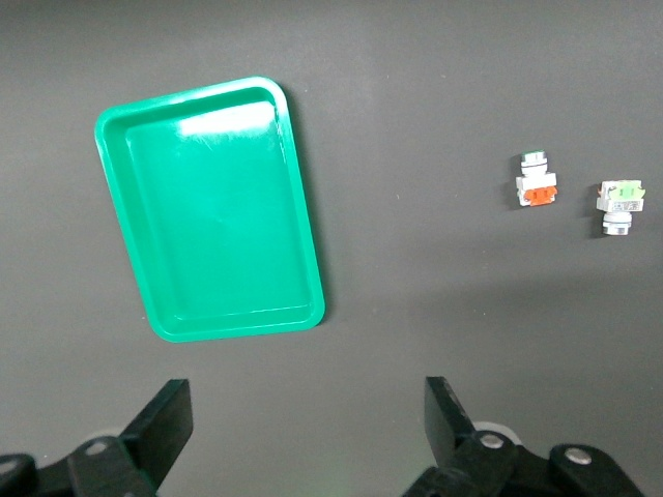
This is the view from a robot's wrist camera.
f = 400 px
Distance from pixel (66, 232) to pixel (635, 370)?
(A) 235.7 cm (B) 139.6 cm (C) 397.8 cm (D) 82.7 cm
Answer:
(D) 82.7 cm
Measure how much further back pixel (60, 217) is relative to pixel (200, 61).
(A) 18.4 cm (B) 8.5 cm
Answer:
(B) 8.5 cm
Is pixel (373, 19) nearer than 80 cm to the camera or not?
(A) Yes (B) No
Answer:
(A) Yes
When you look at this photo, can you tell me which of the two, pixel (172, 426) or pixel (66, 232), is positioned farther away from the camera that took it?
(A) pixel (66, 232) (B) pixel (172, 426)
Answer:
(A) pixel (66, 232)
What distance is pixel (635, 370) from the camera at?
(A) 19.2 cm (B) 26.9 cm (C) 53.0 cm (D) 37.8 cm
Answer:
(C) 53.0 cm
Camera-to-pixel (60, 312) range?
(A) 20.6 cm (B) 63.6 cm (C) 111.6 cm (D) 36.2 cm
Answer:
(B) 63.6 cm
What's the 3D distance pixel (60, 217) to pixel (373, 19)?
(A) 78.8 cm (B) 52.0 cm
Answer:
(B) 52.0 cm
